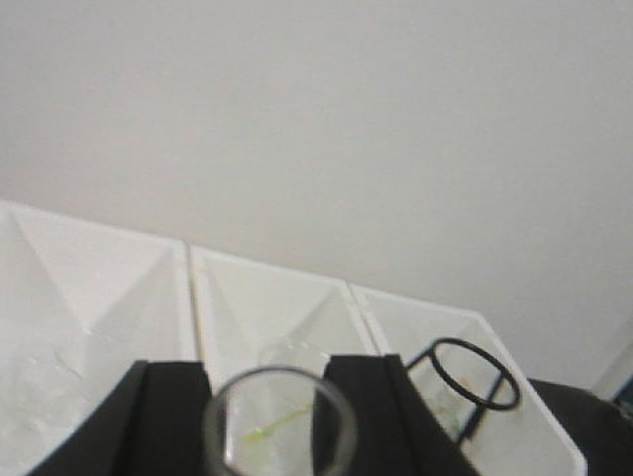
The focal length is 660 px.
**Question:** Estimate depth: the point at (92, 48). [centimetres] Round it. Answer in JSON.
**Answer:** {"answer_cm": 51}

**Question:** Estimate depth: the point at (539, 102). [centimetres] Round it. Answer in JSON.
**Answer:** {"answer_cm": 64}

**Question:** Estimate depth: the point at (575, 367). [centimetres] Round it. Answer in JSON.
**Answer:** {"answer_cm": 86}

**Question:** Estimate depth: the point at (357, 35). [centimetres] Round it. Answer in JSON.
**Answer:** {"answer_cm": 56}

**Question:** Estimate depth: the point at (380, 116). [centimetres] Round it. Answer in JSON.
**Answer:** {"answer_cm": 60}

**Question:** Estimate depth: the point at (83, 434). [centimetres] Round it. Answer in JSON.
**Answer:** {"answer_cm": 9}

